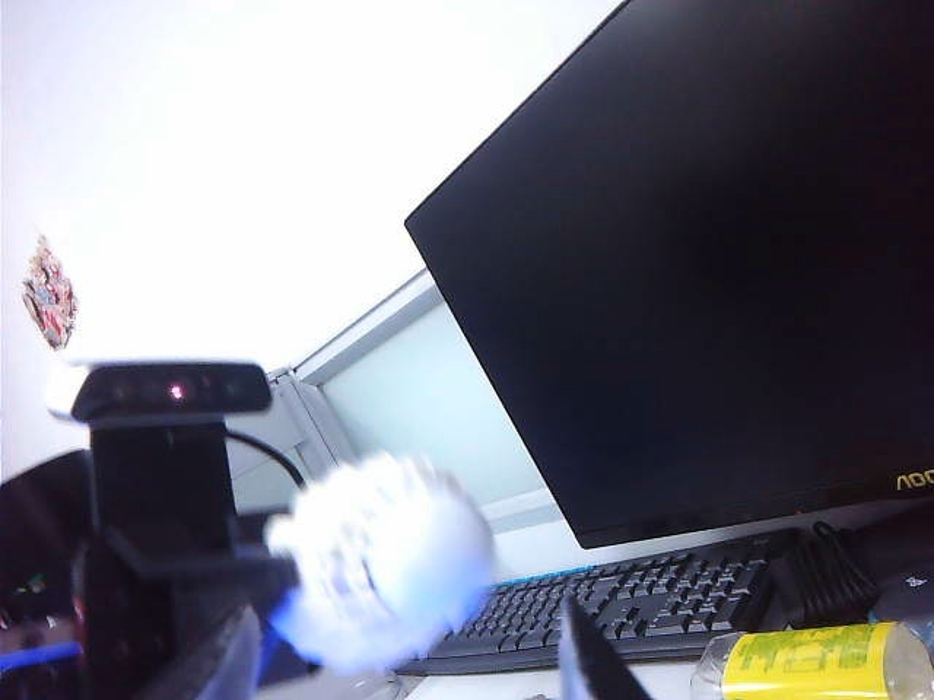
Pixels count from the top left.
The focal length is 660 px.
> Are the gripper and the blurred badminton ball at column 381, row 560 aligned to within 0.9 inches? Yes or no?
no
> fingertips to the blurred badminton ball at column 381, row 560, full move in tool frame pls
0.6 inches to the left, 2.1 inches down, 2.1 inches forward
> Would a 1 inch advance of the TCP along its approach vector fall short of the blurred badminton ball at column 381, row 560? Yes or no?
yes
